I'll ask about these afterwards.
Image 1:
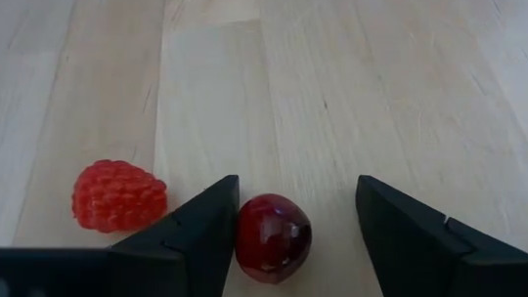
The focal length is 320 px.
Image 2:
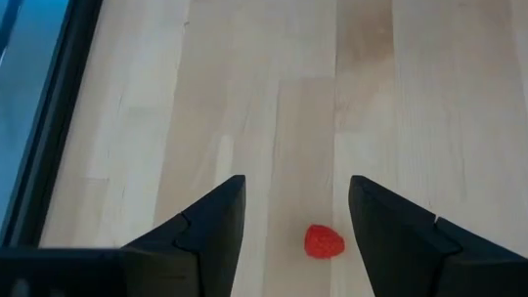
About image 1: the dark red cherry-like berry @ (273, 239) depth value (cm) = 8.6
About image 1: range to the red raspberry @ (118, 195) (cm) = 9.0
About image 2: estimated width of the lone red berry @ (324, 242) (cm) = 2.8
